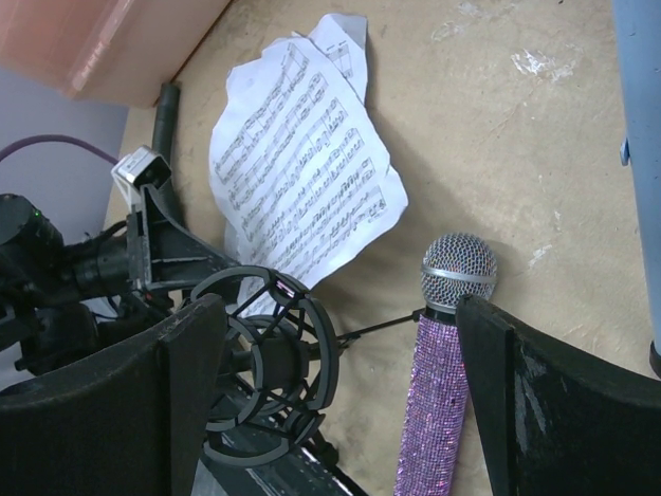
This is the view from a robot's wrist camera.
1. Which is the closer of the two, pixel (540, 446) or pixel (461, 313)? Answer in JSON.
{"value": "pixel (540, 446)"}
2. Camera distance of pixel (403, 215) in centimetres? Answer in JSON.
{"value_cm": 37.2}
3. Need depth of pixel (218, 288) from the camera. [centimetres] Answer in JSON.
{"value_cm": 24.3}
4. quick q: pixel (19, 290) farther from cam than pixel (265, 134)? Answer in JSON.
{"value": false}
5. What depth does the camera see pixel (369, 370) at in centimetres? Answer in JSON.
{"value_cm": 38.4}
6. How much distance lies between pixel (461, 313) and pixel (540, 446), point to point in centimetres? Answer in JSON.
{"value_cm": 6.1}
